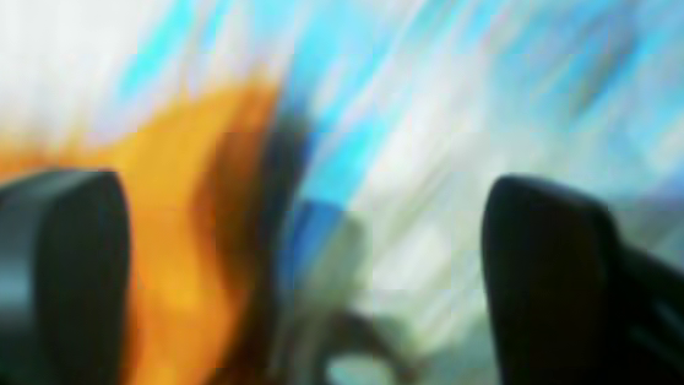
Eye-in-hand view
point (427,97) distance to camera (m) = 0.221
point (618,278) distance to camera (m) = 0.079
point (678,194) distance to camera (m) = 0.210
point (559,68) distance to camera (m) = 0.222
point (651,285) distance to camera (m) = 0.077
point (644,86) distance to camera (m) = 0.219
point (182,304) z-depth (m) = 0.179
point (651,285) distance from point (618,278) (m) = 0.003
